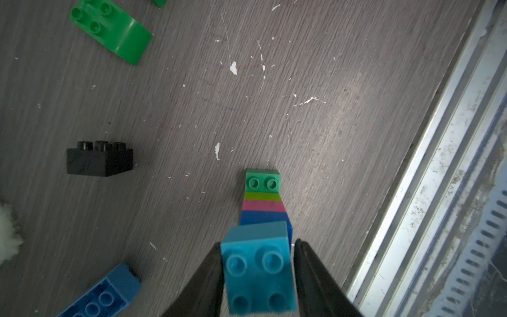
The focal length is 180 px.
- So how far away from us is the light blue brick @ <258, 269> in this picture?
(A) 3.5 cm (B) 7.5 cm (C) 1.6 cm
- B
